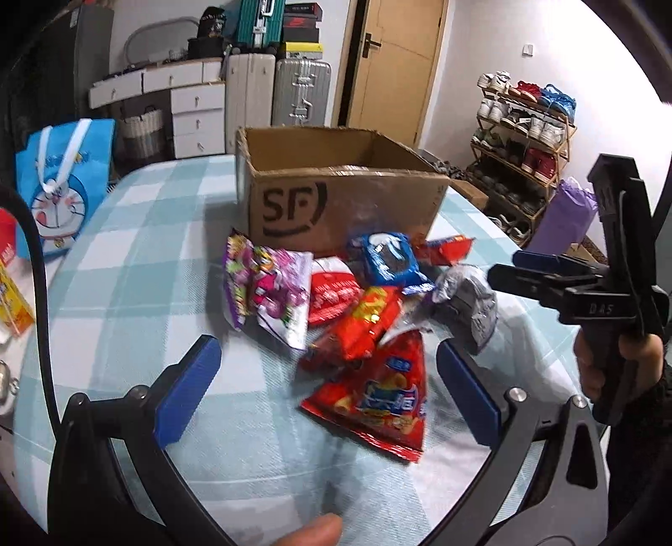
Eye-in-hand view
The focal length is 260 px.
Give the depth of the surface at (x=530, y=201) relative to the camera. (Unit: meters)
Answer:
Approximately 1.464 m.
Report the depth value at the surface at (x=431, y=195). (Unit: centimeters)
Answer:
It's 30.7 cm away.
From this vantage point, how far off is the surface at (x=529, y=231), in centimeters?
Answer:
Looks like 148.3 cm.
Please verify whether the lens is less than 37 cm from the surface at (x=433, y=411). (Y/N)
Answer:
Y
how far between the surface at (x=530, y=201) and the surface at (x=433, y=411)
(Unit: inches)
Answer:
Approximately 79.0 in.
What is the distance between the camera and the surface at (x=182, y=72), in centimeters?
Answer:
About 131.8 cm from the camera.
